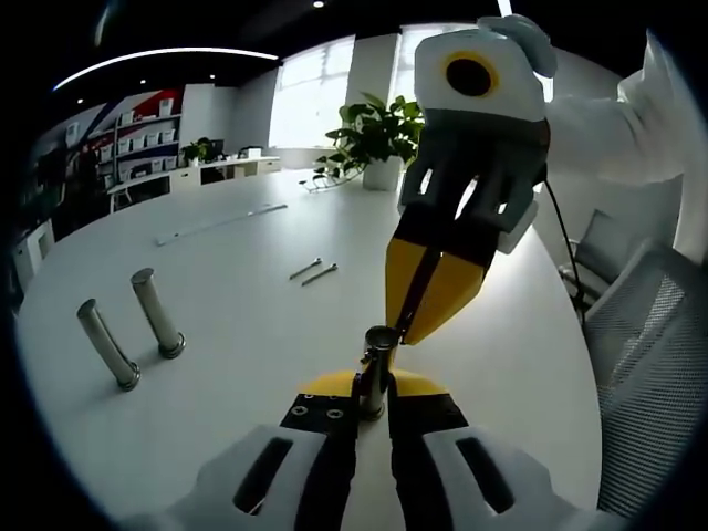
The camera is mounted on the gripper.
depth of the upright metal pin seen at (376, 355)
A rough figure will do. About 91 millimetres
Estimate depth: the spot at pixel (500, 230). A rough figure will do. About 100 millimetres
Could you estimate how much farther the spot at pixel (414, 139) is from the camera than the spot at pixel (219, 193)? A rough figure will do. About 111 millimetres
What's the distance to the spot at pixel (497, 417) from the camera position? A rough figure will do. About 115 millimetres
